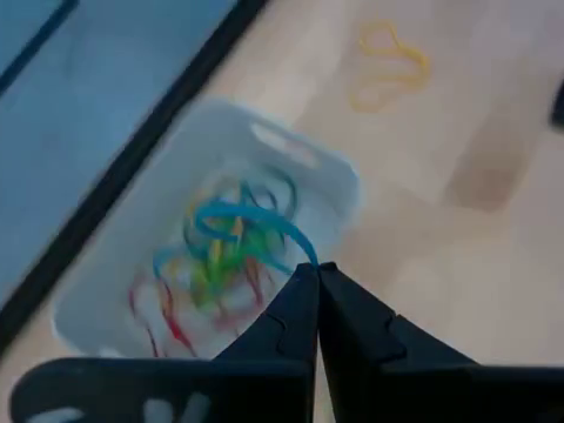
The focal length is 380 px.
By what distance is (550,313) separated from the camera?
288 mm

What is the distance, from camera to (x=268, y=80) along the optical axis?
36.4 cm

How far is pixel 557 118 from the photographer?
1.076ft

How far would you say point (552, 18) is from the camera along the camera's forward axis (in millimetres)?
361

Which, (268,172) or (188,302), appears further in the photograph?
(268,172)

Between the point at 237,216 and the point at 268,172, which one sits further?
the point at 268,172

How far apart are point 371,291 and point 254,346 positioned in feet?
0.840

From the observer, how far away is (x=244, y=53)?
1.228ft

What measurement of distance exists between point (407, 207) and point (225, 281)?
161mm

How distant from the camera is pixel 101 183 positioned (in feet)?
1.110

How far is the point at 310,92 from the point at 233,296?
19.8 centimetres

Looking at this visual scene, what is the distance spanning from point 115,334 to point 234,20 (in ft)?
1.007

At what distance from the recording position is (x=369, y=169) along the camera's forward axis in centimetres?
33.1

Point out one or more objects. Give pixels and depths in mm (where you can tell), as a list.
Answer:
- blue rubber band [241, 221]
- bin [113, 307]: 300 mm

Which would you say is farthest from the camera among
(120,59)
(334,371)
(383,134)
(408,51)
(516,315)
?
(120,59)

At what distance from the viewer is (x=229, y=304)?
30.5cm

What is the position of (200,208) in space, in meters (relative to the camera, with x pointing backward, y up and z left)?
(-0.326, 0.002, 0.071)

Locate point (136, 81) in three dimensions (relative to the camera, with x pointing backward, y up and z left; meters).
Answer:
(-0.411, 0.142, 0.159)
